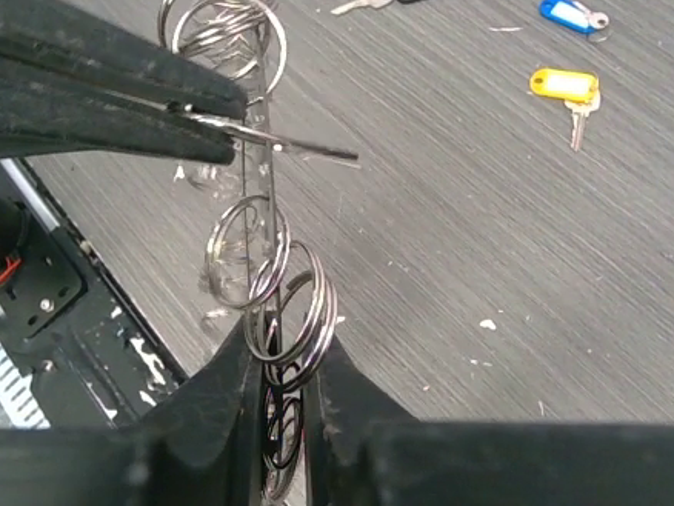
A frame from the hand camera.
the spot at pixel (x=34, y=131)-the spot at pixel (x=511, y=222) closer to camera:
the spot at pixel (x=34, y=131)
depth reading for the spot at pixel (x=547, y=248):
442 millimetres
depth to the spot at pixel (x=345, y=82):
508 millimetres
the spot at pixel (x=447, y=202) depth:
464 millimetres
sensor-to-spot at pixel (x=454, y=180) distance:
468 millimetres
